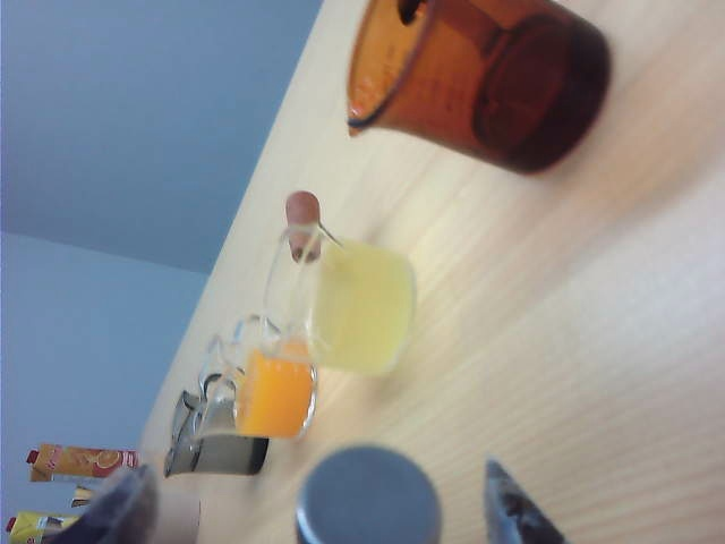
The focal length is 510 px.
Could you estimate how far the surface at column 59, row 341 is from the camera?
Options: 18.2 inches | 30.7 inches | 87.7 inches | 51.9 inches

87.7 inches

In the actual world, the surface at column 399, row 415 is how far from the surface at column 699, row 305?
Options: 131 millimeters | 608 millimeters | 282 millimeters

131 millimeters

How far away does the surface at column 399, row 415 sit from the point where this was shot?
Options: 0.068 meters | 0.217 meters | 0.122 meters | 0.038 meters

0.217 meters

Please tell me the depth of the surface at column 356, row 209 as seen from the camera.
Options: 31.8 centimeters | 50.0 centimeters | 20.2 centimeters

31.8 centimeters

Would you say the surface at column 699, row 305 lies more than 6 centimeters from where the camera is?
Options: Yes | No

Yes

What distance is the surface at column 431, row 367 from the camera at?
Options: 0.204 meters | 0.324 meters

0.204 meters

